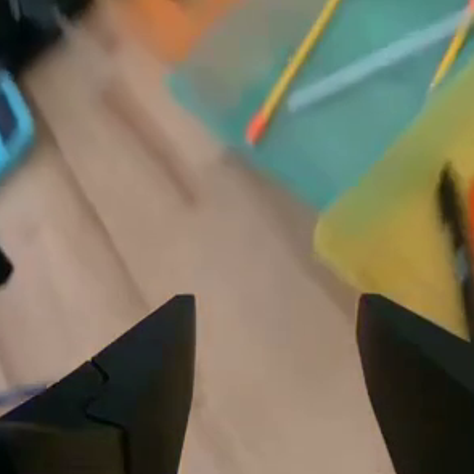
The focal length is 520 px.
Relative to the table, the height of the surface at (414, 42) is 0.000 m.
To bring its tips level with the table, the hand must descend 0.234 m.
